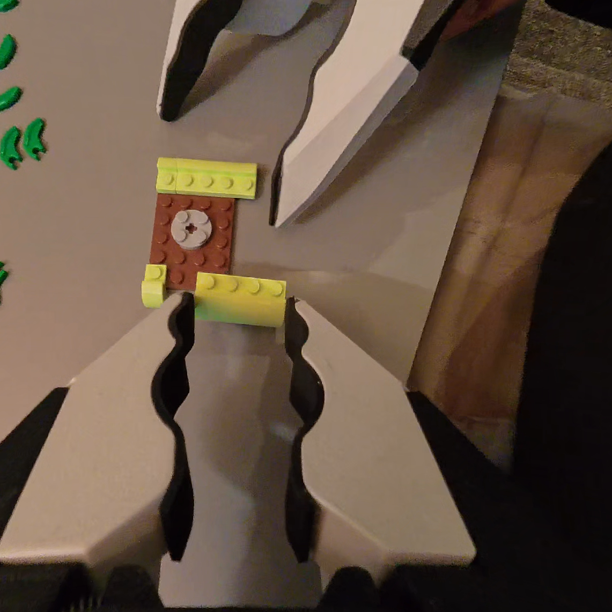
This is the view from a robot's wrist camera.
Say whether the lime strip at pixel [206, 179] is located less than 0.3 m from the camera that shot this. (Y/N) Y
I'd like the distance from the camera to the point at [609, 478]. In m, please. 0.139 m
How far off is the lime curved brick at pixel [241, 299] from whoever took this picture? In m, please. 0.149 m
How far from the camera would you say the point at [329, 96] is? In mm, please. 141 mm
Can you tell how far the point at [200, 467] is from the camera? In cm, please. 15.1 cm
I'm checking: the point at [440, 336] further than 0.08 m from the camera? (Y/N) Y
